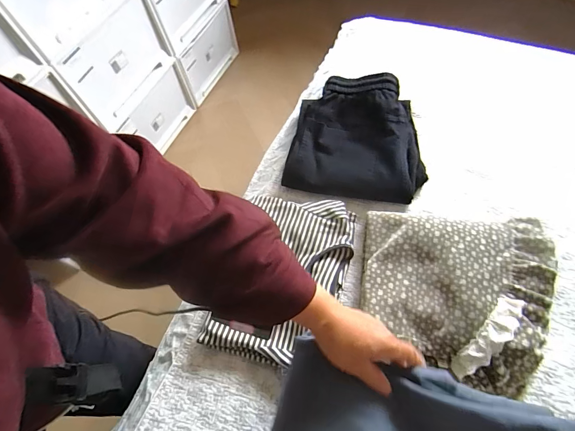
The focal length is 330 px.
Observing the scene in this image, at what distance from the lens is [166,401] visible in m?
0.536

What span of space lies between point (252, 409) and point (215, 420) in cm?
5.9

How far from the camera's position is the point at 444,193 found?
65.8 centimetres

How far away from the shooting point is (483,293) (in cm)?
49.9

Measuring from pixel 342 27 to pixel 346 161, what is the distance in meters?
0.540

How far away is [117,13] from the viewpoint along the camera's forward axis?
43.20 inches

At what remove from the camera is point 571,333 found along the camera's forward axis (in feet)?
1.731

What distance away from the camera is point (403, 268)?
1.782 ft

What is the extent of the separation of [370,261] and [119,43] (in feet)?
3.705

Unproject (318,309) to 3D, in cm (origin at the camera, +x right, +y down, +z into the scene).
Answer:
(3.2, 9.4, 32.8)

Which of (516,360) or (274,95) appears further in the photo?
(274,95)

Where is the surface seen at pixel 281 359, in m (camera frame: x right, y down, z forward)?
(-0.008, 0.223, 0.511)

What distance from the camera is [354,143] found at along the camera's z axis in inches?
27.02

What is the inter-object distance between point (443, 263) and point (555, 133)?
0.478 meters

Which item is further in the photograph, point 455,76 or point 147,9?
point 147,9

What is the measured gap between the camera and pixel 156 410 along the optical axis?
0.532 metres

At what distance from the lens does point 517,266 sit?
523 mm

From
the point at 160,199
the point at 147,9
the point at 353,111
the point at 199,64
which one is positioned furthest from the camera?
the point at 199,64

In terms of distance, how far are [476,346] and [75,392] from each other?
51.3 centimetres

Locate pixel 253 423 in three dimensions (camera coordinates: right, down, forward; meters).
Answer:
(-0.050, 0.315, 0.502)

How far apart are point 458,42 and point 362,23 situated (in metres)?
0.274

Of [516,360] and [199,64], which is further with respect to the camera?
[199,64]

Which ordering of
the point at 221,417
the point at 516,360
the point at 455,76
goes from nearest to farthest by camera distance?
the point at 516,360
the point at 221,417
the point at 455,76
